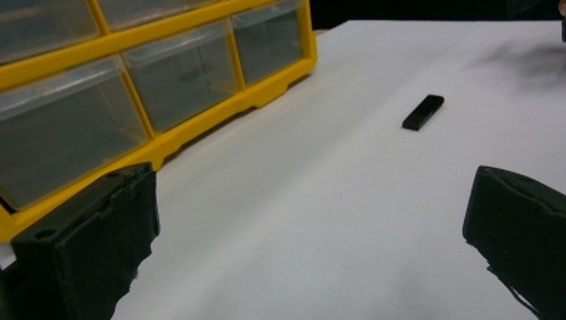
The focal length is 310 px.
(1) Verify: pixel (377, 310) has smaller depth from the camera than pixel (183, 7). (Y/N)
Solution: Y
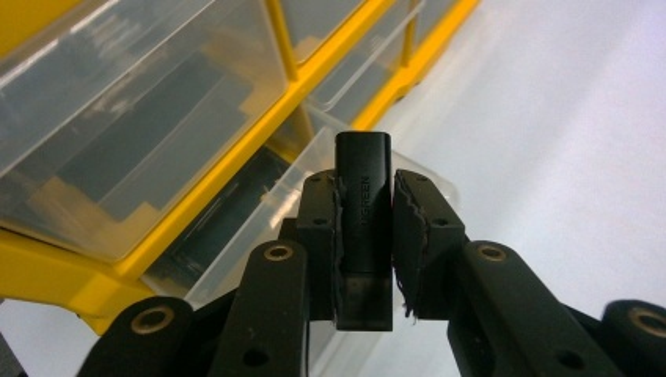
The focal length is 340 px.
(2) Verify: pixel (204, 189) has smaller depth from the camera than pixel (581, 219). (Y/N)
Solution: Y
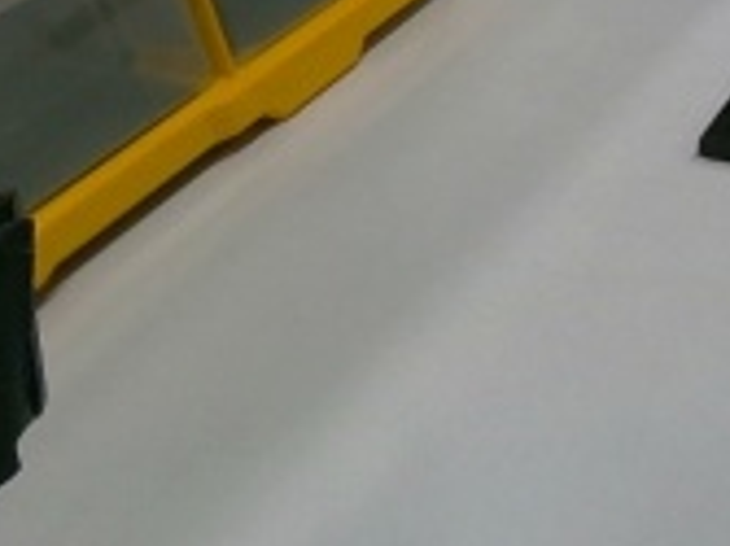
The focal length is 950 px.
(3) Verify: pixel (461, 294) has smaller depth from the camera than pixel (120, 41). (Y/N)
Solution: Y
